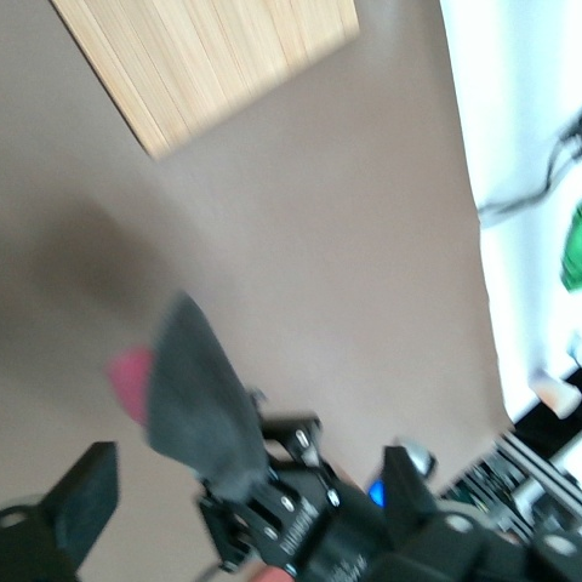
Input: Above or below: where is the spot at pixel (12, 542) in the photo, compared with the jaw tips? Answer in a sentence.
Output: In the photo, the spot at pixel (12, 542) is below the jaw tips.
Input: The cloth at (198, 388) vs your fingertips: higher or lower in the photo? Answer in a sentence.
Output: In the photo, the cloth at (198, 388) appears higher than the fingertips.
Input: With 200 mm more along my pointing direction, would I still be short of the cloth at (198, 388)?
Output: No
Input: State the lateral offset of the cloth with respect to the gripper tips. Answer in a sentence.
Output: The side offset from the fingertips to the cloth works out to 34 mm to the left.
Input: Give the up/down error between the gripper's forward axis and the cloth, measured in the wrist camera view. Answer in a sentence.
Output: The gripper-frame vertical offset from the gripper line to the cloth comes out to 4 mm up.
